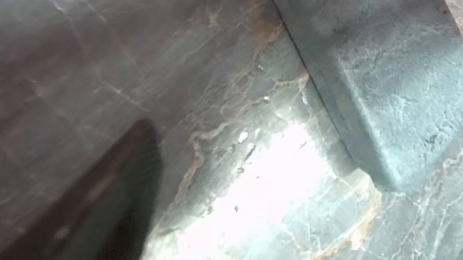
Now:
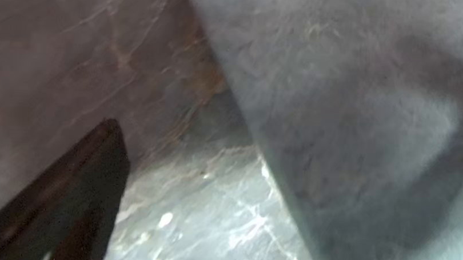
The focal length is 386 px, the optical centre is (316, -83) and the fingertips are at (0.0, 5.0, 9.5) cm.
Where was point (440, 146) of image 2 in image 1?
[414, 35]
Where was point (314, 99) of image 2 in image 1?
[344, 1]
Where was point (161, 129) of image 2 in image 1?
[237, 66]
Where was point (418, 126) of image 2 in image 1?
[399, 22]
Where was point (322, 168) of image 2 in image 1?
[353, 42]
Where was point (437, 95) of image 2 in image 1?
[407, 4]
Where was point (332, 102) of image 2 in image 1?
[353, 3]
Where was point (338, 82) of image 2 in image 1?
out of view
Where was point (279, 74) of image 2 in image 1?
out of view
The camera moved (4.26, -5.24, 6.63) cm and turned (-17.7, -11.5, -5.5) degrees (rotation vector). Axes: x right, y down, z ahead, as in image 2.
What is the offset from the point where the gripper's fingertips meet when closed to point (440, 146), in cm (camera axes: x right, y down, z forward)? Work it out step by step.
Same point in image 1: (414, 35)
Lens distortion: small
Corrected for the turn = (414, 35) rotated by (17.7, 11.5, 5.5) degrees = (489, -71)
Parallax in y = -71 - 146 = -217 px
Pixels from centre = -71 - (-83) = 12 px
Depth = (focal length * move down - pixels from centre * move ahead) / parallax = (386 * (-5.24) - 12 * 6.63) / (-217) = (-2022.64 - 79.56) / (-217) = -2102.2 / (-217) = 9.7 cm
Right of the camera: about 3.1 cm
Down from the camera: about 5.4 cm
From the fingertips = (right, down, depth) - fingertips = (3.1, 5.4, 9.7) - (0.0, 5.0, 9.5) = (3.1, 0.4, 0.2) cm
Would the fingertips close on that exact spot? maybe
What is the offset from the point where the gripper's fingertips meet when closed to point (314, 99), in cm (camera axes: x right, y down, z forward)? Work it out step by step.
Same point in image 1: (344, 1)
Lens distortion: small
Corrected for the turn = (344, 1) rotated by (17.7, 11.5, 5.5) degrees = (421, -113)
Parallax in y = -113 - 99 = -212 px
Pixels from centre = -113 - (-83) = -30 px
Depth = (focal length * move down - pixels from centre * move ahead) / parallax = (386 * (-5.24) - (-30) * 6.63) / (-212) = (-2022.64 - (-198.9)) / (-212) = -1823.74 / (-212) = 8.6 cm
Right of the camera: about 0.0 cm
Down from the camera: about 3.8 cm
From the fingertips = (right, down, depth) - fingertips = (0.0, 3.8, 8.6) - (0.0, 5.0, 9.5) = (0.0, -1.2, -0.9) cm
Would the fingertips close on that exact spot? maybe
